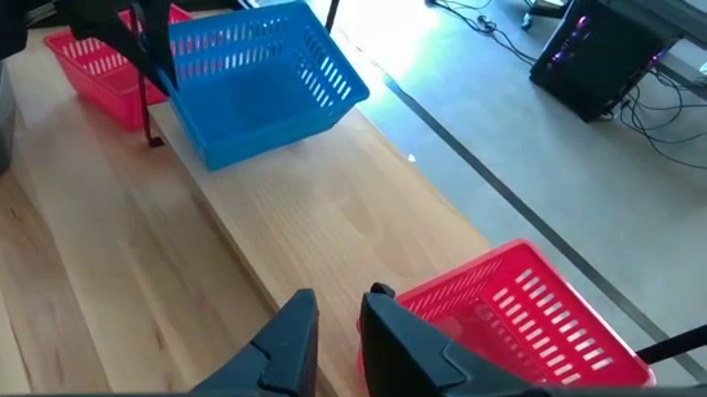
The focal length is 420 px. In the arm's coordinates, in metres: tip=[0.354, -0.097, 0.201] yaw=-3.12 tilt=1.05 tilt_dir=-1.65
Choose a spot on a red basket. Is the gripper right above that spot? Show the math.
Red basket: at (515, 322)
Spot straight below the gripper: below the image
Offset right in the image ≈ 0.178 m
Offset up in the image ≈ 0.090 m
Image right, in the arm's axes = (cos(yaw), sin(yaw)) = (cos(-3.12), sin(-3.12)) = (-1.000, -0.022)
Image up, in the arm's axes = (-sin(yaw), cos(yaw)) = (0.022, -1.000)
Move = offset right · image right + offset up · image up = 0.178 · (-1.000, -0.022) + 0.090 · (0.022, -1.000) = (-0.176, -0.094) m
Target = tip + move = (0.354, -0.097) + (-0.176, -0.094) = (0.178, -0.191) m
Length of the move = √((-0.176)² + (-0.094)²) = 0.200 m
Lined up (within 0.02 m)? 0.200 ≥ 0.02, so no
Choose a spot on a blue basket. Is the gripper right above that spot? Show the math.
Blue basket: at (255, 71)
Spot straight below the gripper: below the image
Offset right in the image ≈ -0.035 m
Offset up in the image ≈ 0.345 m
Image right, in the arm's axes = (cos(yaw), sin(yaw)) = (cos(-3.12), sin(-3.12)) = (-1.000, -0.022)
Image up, in the arm's axes = (-sin(yaw), cos(yaw)) = (0.022, -1.000)
Move = offset right · image right + offset up · image up = -0.035 · (-1.000, -0.022) + 0.345 · (0.022, -1.000) = (0.043, -0.344) m
Target = tip + move = (0.354, -0.097) + (0.043, -0.344) = (0.397, -0.441) m
Length of the move = √(0.043² + (-0.344)²) = 0.347 m
Lined up (within 0.02 m)? 0.347 ≥ 0.02, so no
